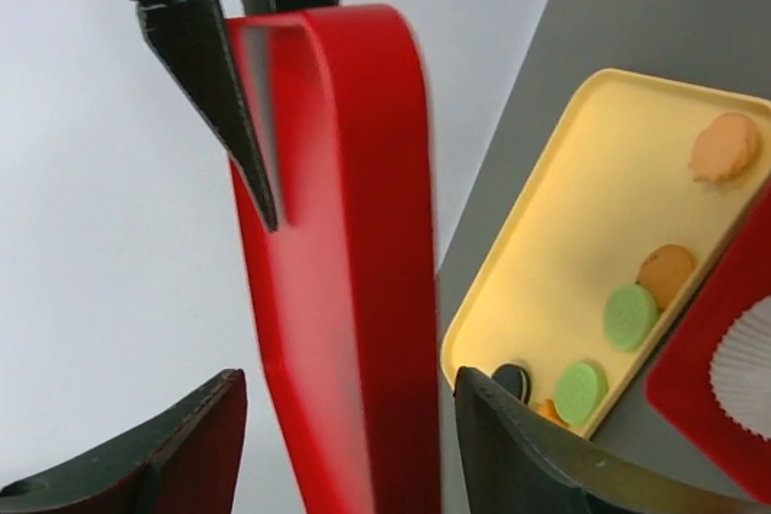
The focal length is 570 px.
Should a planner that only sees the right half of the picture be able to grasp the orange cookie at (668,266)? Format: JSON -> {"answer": "yes"}
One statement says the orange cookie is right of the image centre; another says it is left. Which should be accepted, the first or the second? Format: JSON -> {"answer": "the first"}
